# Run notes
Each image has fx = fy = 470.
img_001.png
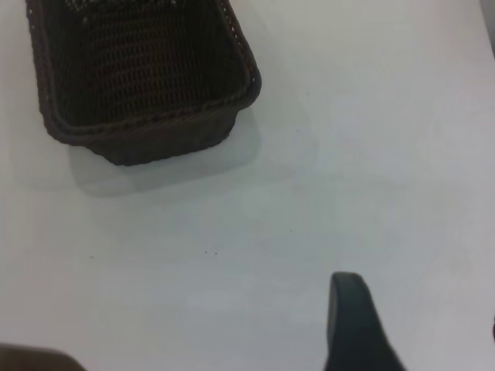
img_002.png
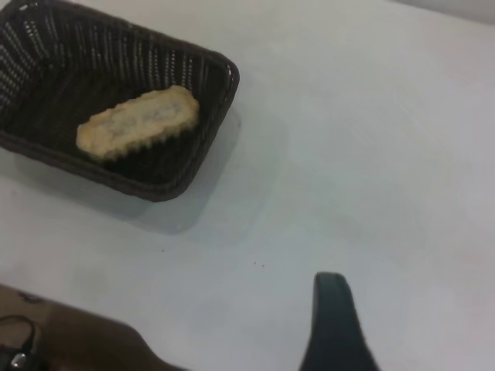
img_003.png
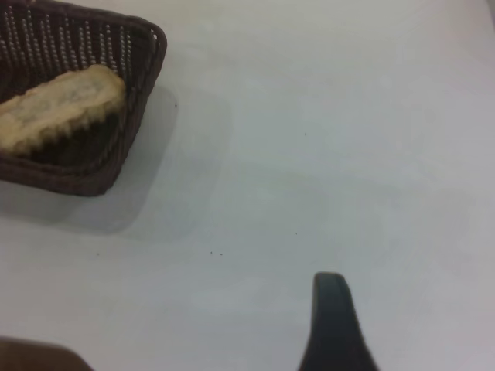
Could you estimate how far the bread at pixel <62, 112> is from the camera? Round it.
About 0.46 metres
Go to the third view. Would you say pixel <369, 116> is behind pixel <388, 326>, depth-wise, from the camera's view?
Yes
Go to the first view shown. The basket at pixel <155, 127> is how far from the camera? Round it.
About 0.40 metres
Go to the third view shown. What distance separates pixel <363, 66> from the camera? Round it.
About 0.59 metres
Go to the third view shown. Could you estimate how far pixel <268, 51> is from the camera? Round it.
About 0.60 metres
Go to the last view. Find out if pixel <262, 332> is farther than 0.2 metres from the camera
Yes
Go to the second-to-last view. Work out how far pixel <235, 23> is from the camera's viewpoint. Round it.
About 0.69 metres
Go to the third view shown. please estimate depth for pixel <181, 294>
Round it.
About 0.44 metres
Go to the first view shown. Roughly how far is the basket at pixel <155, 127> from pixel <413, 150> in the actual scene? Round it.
About 0.29 metres
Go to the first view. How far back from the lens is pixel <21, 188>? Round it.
About 0.48 metres
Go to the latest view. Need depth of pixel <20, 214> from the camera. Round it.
About 0.47 metres
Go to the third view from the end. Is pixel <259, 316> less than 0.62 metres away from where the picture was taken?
Yes
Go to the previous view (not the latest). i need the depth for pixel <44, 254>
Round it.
About 0.53 metres
